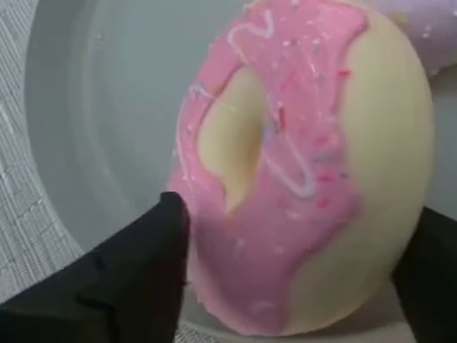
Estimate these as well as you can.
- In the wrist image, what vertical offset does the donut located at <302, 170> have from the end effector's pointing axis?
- 0.022 m up
